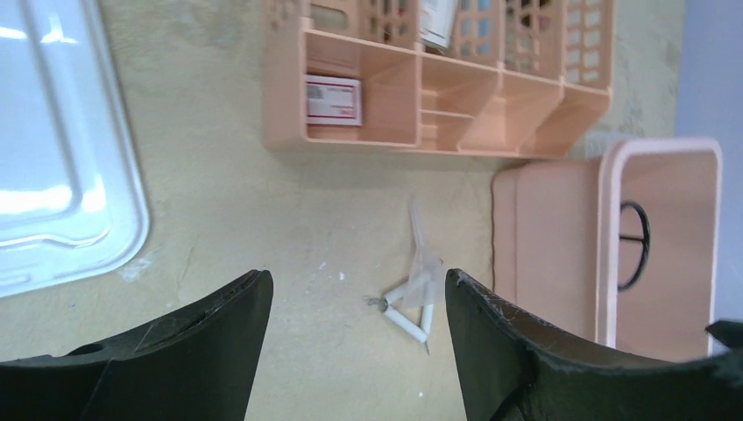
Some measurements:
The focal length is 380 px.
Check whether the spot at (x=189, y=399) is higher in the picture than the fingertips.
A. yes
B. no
B
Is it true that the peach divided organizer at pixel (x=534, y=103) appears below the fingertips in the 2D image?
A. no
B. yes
A
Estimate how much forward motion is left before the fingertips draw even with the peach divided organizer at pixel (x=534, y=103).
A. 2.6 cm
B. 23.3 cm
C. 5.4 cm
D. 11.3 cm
B
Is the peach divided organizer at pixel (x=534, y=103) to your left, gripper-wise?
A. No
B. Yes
A
